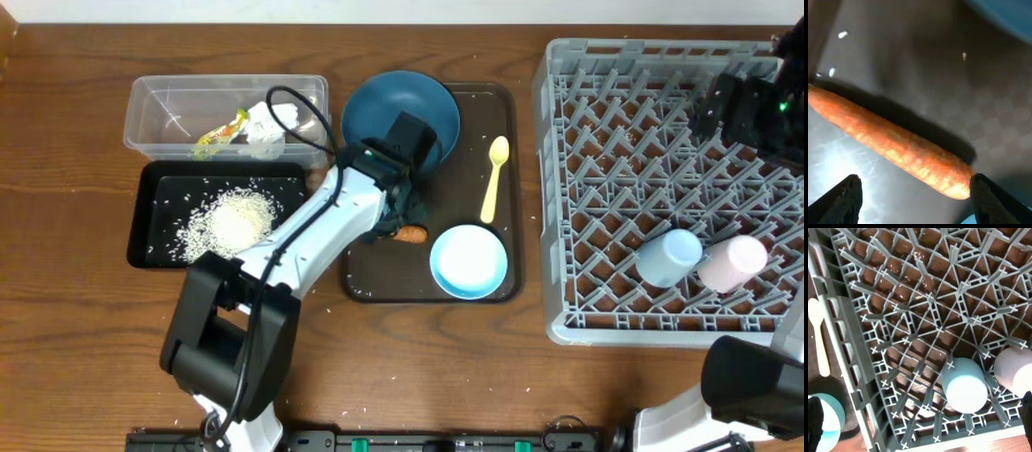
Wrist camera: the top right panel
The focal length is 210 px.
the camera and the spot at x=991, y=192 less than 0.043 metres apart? Nope.
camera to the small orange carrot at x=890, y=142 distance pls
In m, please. 0.127 metres.
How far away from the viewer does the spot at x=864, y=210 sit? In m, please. 0.162 metres.
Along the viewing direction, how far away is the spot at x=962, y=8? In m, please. 0.130 metres.
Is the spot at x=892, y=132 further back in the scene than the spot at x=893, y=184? Nope.
